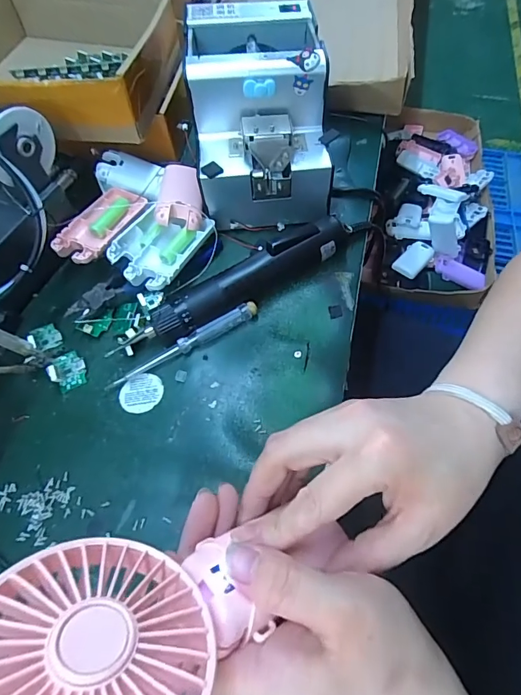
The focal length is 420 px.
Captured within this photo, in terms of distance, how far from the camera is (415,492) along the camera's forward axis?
0.725 feet

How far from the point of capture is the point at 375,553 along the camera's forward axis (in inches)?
9.11

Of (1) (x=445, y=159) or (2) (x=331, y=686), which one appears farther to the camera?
(1) (x=445, y=159)

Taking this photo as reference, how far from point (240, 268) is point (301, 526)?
0.756ft

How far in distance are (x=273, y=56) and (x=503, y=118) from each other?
166.8 centimetres

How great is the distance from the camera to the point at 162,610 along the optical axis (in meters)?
0.187

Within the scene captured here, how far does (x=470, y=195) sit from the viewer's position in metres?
0.771

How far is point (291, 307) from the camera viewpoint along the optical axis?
396 mm

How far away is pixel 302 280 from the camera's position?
40.4 centimetres

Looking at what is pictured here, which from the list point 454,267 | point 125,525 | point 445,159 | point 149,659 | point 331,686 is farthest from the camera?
point 445,159

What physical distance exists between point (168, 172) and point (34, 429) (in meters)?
0.271

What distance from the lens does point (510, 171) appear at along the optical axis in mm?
864

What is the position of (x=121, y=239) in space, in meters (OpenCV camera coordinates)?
(-0.129, -0.105, 0.400)

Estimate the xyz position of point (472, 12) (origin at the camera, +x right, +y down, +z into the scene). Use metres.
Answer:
(1.147, -1.818, 1.922)

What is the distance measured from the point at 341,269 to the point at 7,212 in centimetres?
30.3

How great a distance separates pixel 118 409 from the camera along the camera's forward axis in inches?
14.39

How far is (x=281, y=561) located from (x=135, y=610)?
63mm

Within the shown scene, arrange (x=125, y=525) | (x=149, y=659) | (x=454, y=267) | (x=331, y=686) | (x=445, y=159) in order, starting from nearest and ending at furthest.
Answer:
(x=149, y=659) → (x=331, y=686) → (x=125, y=525) → (x=454, y=267) → (x=445, y=159)

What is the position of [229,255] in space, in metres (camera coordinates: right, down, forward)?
(-0.030, -0.097, 0.427)

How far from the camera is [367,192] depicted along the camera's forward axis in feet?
1.450

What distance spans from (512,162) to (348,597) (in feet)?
3.351

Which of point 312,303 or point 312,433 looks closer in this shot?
point 312,433
